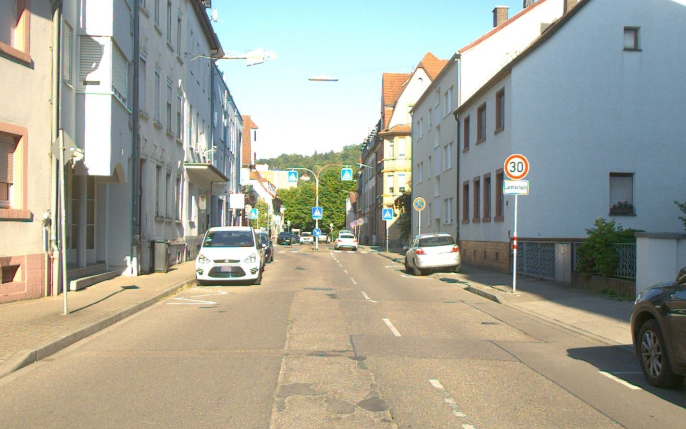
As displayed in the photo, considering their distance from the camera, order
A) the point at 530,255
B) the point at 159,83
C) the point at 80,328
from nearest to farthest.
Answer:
1. the point at 80,328
2. the point at 530,255
3. the point at 159,83

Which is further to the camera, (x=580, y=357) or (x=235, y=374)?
(x=580, y=357)

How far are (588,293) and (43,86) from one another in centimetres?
1282

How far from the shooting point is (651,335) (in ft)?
25.9

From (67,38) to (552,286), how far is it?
1337 centimetres

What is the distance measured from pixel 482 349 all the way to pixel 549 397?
2933 mm

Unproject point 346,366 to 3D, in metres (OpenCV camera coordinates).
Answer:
(0.04, 1.60, 8.56)

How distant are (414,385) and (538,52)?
22.3 metres

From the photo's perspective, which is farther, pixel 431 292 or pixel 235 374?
pixel 431 292

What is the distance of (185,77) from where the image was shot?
34.1 metres

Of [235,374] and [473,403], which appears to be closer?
[473,403]

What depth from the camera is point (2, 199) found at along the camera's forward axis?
49.4ft

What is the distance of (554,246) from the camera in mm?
22370

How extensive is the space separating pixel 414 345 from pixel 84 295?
8.77 meters

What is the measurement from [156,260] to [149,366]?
59.4 ft

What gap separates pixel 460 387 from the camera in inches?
292

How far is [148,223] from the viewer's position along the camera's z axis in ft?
86.0

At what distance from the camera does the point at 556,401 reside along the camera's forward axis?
6954mm

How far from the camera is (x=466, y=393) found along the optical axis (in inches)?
287

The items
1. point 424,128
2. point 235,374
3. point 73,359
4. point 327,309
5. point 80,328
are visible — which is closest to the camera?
point 235,374

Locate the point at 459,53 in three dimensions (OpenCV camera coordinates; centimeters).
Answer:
(565, -740, 3753)

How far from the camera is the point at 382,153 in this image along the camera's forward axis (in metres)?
77.7

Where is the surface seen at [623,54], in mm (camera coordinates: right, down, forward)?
(10091, -5501, 27952)
